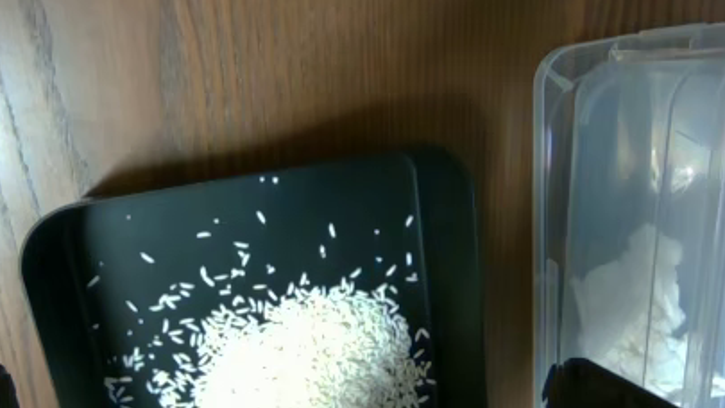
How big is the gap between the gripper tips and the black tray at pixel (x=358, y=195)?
approx 192 millimeters

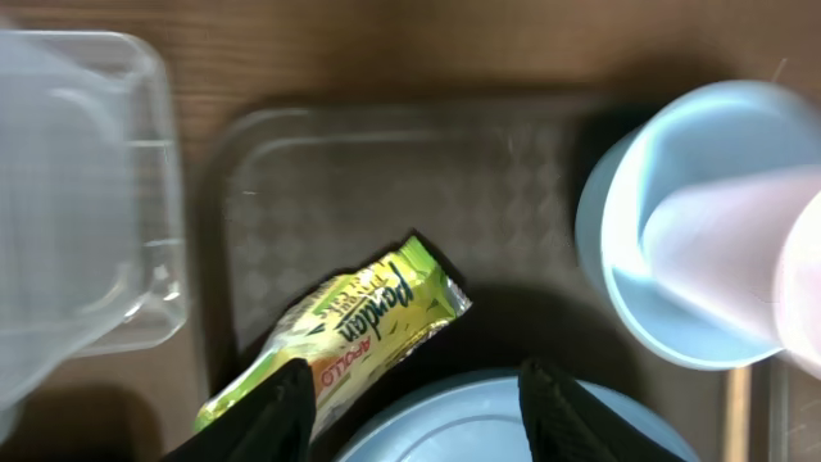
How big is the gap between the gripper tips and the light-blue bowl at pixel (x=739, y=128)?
approx 194 millimeters

